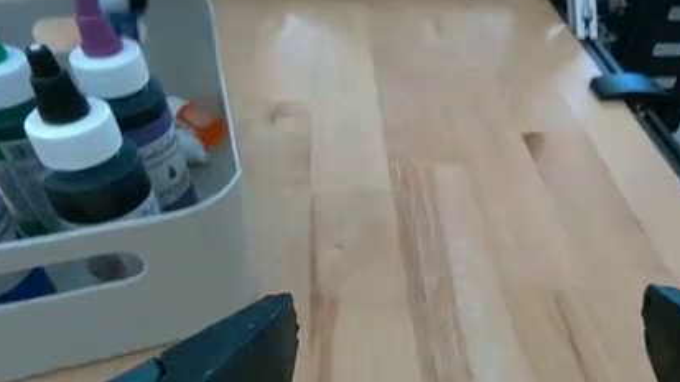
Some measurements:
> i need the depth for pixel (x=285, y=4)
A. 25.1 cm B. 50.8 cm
B.
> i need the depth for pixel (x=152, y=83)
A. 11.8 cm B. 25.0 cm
B.
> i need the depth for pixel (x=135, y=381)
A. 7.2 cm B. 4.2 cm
A.
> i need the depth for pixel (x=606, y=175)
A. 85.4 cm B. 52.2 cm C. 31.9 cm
C.
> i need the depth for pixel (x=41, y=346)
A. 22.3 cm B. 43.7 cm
A.
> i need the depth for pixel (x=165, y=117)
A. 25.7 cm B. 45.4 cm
A.
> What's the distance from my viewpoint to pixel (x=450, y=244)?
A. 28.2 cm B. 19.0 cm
A.
